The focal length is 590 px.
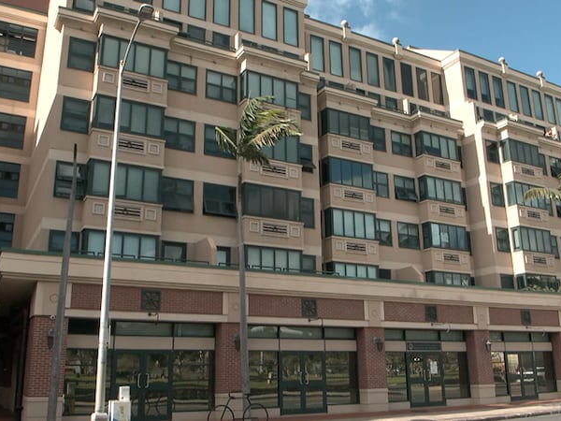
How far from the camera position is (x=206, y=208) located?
30140 mm

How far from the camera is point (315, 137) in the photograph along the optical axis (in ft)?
115

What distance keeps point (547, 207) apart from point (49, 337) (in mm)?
36502

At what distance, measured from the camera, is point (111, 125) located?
27.8 metres

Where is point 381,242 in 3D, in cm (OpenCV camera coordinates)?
(633, 203, 3741)

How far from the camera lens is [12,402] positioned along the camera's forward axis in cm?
2786

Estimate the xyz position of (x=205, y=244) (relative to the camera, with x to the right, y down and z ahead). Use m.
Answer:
(-3.61, 1.64, 28.44)

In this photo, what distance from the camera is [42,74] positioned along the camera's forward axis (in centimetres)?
3528

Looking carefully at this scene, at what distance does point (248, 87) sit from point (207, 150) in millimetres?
4236

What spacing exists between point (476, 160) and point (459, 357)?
1666cm

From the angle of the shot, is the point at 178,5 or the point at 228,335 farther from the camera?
the point at 178,5

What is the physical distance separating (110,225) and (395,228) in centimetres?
2437

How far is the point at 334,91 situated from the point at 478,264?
15893 mm

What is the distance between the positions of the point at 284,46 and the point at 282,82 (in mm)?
4771

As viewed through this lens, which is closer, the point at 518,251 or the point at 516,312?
the point at 516,312

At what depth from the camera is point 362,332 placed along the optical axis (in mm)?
27219

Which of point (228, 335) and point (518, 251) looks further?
point (518, 251)

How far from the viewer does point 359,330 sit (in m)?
27.4

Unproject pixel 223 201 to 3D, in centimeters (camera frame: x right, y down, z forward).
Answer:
(-293, -46, 3077)

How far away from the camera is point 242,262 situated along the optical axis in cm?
2184

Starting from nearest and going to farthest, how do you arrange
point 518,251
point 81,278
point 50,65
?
point 81,278 → point 50,65 → point 518,251

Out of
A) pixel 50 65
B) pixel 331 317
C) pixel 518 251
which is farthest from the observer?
pixel 518 251

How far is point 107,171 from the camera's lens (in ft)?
89.8
